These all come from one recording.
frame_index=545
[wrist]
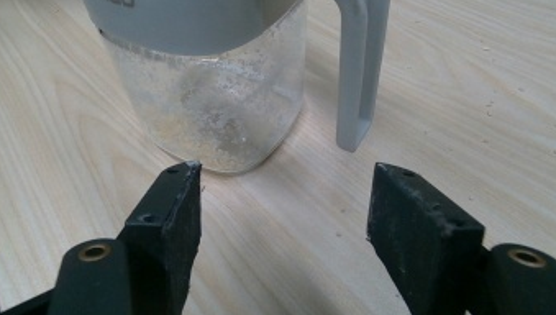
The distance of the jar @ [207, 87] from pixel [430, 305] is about 4 in.
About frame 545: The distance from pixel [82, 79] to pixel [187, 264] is 7 in.
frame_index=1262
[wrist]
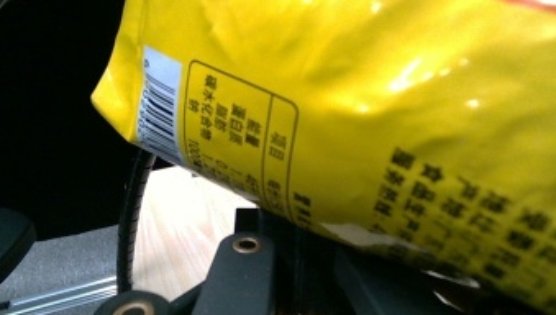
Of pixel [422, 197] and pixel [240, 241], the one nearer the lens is pixel [422, 197].
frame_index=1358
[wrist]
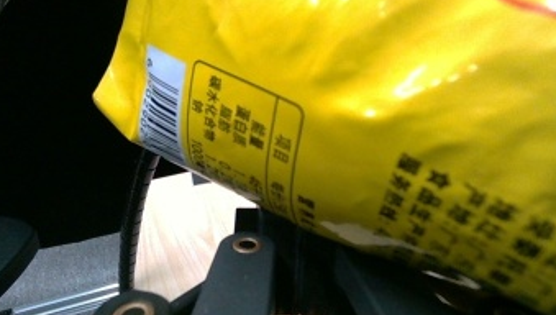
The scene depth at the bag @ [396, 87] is 2 in.
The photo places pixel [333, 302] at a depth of 3 in.
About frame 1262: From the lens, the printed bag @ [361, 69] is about 2 in away.
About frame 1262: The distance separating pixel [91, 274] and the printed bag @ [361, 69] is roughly 52 in.
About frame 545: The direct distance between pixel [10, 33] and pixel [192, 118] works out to 8 in.
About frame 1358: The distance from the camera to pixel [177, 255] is 12 in.
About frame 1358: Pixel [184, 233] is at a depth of 13 in.
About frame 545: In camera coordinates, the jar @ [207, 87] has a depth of 5 in.
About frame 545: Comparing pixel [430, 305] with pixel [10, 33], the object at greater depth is pixel [10, 33].
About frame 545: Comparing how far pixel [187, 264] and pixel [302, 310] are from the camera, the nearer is pixel [187, 264].
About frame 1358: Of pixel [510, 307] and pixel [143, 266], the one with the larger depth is pixel [143, 266].
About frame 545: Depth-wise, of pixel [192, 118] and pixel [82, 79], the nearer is pixel [192, 118].
